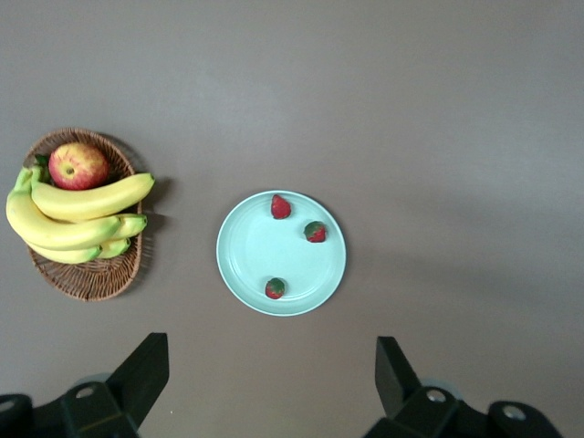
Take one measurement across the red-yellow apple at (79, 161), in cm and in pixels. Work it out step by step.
True size ~ 6.8 cm
Edge pixels: (79, 142), (79, 190)
Apparent size = 190 - 142 = 48 px
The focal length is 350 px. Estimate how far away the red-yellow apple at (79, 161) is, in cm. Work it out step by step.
Depth = focal length * true size / apparent size = 350 * 6.8 / 48 = 49.6 cm
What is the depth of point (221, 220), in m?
0.568
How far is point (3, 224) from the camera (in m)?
0.619
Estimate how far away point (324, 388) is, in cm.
60.2
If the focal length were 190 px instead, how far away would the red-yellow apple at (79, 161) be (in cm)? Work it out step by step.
Depth = focal length * true size / apparent size = 190 * 6.8 / 48 = 26.9 cm
